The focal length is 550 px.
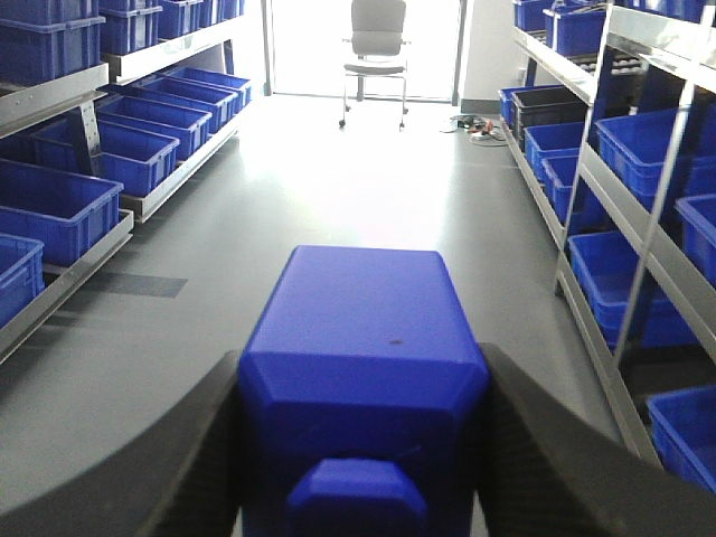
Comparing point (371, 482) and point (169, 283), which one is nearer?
point (371, 482)

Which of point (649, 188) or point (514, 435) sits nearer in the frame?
point (514, 435)

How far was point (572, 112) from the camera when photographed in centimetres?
287.5

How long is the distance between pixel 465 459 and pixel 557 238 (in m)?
2.15

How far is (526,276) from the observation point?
2181mm

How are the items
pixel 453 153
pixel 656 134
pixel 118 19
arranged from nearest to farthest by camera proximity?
pixel 656 134 → pixel 118 19 → pixel 453 153

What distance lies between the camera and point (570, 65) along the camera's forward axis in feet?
7.00

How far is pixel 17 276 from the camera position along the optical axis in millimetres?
1452

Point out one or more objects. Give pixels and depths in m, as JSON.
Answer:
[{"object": "office chair", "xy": [377, 46], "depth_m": 4.353}]

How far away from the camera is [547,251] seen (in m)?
2.38

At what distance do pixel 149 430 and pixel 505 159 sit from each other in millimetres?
3617

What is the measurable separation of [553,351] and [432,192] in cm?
141.5

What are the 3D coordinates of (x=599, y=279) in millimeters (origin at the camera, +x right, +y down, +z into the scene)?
(746, 88, 1728)

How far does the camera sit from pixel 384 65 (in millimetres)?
4203

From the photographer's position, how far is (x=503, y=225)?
2.62 meters

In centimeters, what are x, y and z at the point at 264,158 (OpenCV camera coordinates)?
(-58.4, -57.8, 346.2)

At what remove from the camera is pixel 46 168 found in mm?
1964

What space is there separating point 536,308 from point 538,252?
1.509 ft
